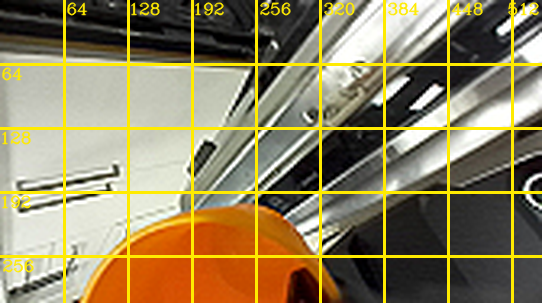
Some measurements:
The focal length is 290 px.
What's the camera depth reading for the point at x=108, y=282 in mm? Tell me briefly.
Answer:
Estimated at 110 mm.
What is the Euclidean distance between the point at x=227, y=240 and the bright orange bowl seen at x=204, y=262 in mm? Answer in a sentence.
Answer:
The distance is about 19 mm.
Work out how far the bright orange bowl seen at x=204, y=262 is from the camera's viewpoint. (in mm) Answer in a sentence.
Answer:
Its depth is about 149 mm.
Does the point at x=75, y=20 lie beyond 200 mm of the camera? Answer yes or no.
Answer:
Yes
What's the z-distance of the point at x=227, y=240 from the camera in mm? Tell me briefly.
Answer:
145 mm.
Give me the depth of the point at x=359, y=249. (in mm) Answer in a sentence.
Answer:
It's roughly 667 mm from the lens.
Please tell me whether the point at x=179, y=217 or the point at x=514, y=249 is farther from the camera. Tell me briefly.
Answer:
The point at x=514, y=249.
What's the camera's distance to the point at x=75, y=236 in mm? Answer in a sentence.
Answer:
I'd estimate 1061 mm.
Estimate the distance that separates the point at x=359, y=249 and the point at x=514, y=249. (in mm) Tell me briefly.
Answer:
Best guess: 299 mm.
